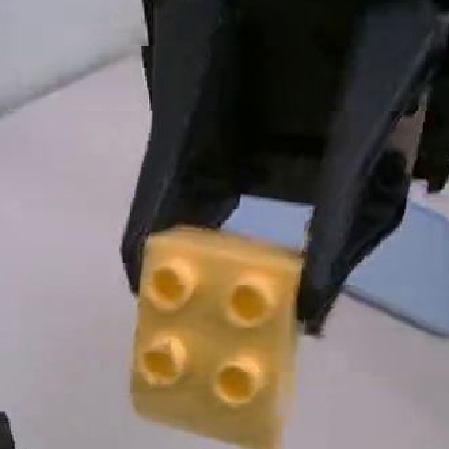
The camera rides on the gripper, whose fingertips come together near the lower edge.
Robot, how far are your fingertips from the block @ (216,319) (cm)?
2.4 centimetres in a straight line.

